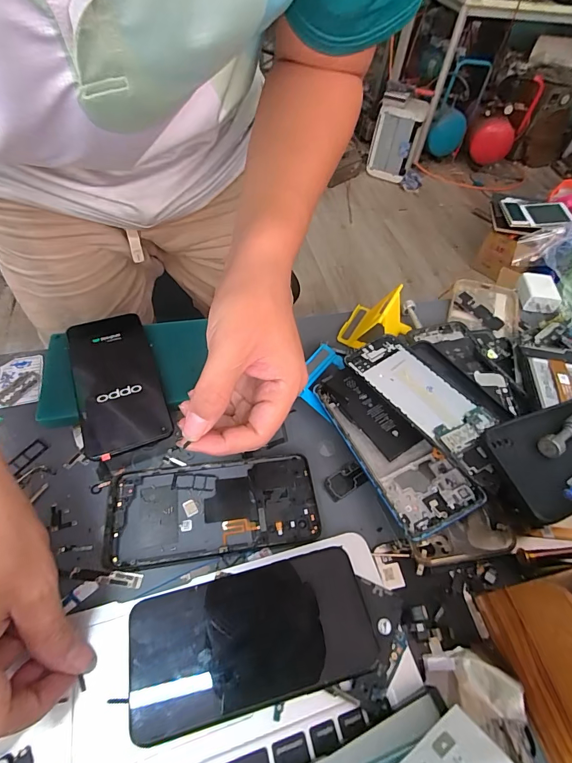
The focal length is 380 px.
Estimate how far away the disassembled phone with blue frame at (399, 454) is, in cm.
33.8
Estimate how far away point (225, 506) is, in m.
0.307
